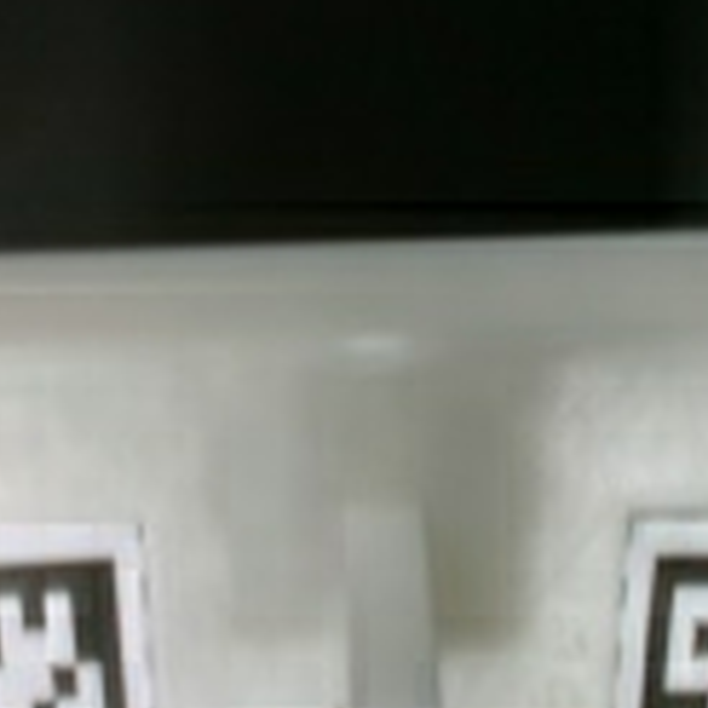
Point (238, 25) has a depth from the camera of 13.8 cm.
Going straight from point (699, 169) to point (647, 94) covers 1.1 cm.
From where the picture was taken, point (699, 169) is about 14.3 cm away.
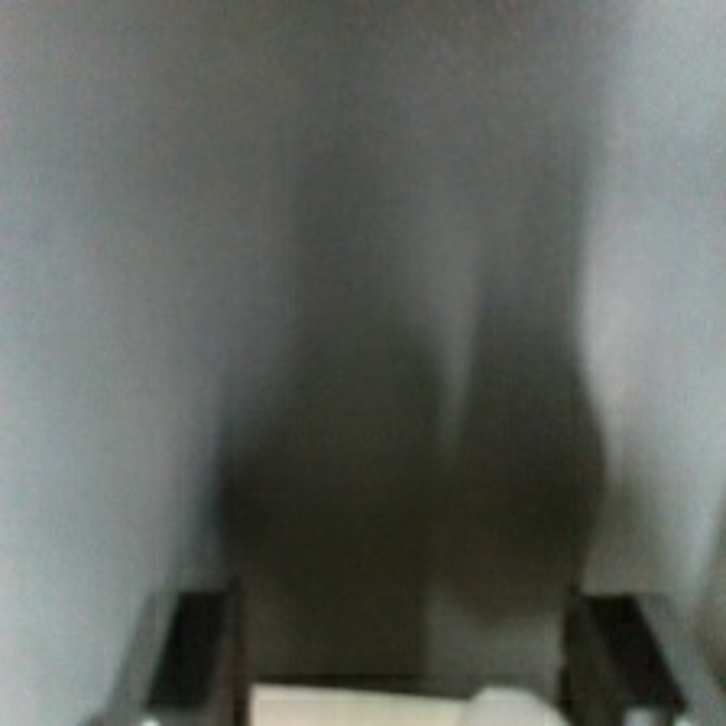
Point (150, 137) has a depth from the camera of 6.6 cm.
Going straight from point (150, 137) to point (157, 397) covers 2.3 cm.
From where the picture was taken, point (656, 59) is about 6.5 cm away.
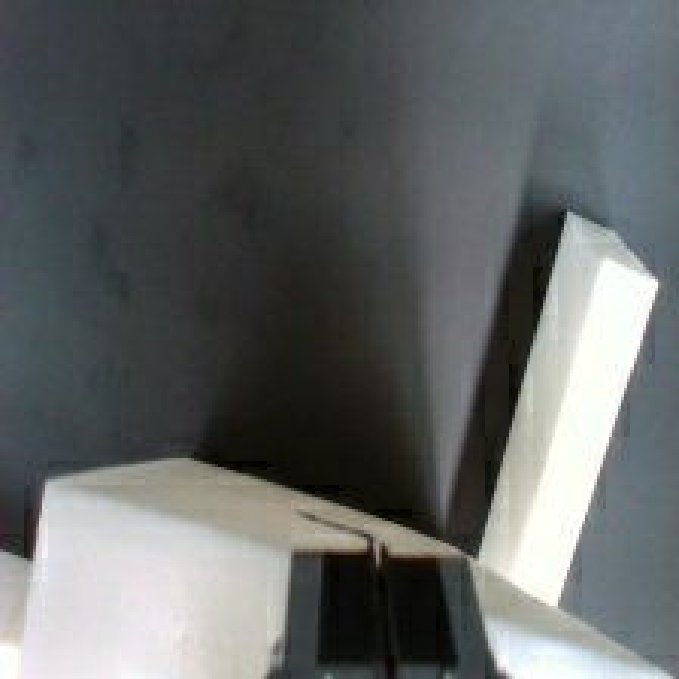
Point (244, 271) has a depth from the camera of 19.2 cm.
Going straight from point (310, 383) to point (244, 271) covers 3.9 cm.
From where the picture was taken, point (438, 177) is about 18.3 cm away.
